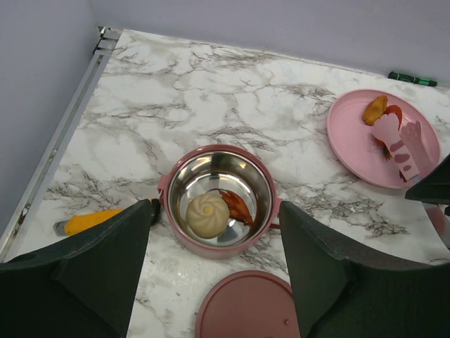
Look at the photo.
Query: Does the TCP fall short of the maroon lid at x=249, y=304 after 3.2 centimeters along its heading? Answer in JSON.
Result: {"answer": false}
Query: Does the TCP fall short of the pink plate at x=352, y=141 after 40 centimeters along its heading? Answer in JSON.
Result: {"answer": false}
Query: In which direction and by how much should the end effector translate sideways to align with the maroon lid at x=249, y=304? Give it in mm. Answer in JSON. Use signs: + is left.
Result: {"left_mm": -35}
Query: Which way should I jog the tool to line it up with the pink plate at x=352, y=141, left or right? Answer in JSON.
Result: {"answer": "right"}
